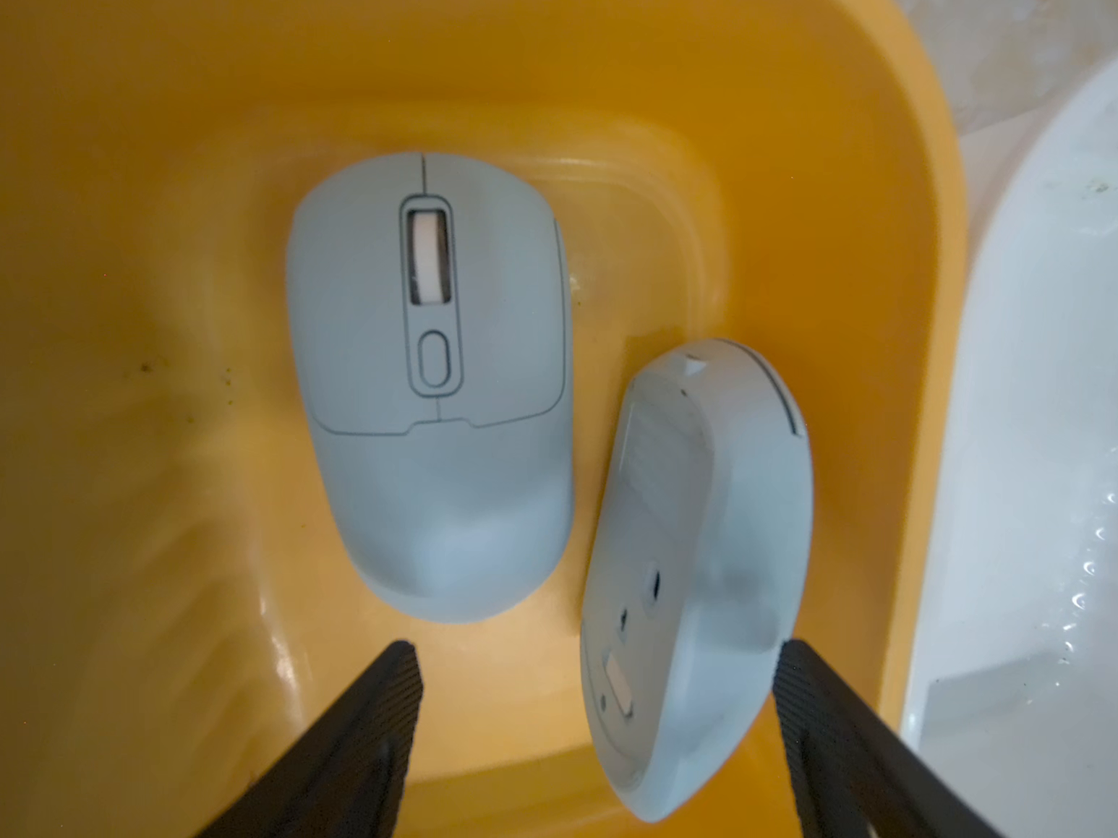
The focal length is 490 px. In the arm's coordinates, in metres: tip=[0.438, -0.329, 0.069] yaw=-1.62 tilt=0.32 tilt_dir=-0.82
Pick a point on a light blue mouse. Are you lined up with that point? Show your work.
Light blue mouse: pixel (696, 574)
Spot straight below the gripper: (562, 530)
Offset right in the image ≈ 0.019 m
Offset up in the image ≈ 0.017 m (measured in the arm's xy plane; from this camera angle, the point appears below the landing spot)
Image right, in the arm's axes = (cos(yaw), sin(yaw)) = (cos(-1.62), sin(-1.62)) = (-0.049, -0.999)
Image up, in the arm's axes = (-sin(yaw), cos(yaw)) = (0.999, -0.049)
Move = offset right * image right + offset up * image up = 0.019 * (-0.049, -0.999) + 0.017 * (0.999, -0.049) = (0.016, -0.020) m
Target = tip + move = (0.438, -0.329) + (0.016, -0.020) = (0.454, -0.349) m
Length of the move = sqrt(0.016^2 + (-0.020)^2) = 0.026 m
Lined up (within 0.02 m)? 0.026 >= 0.02, so no
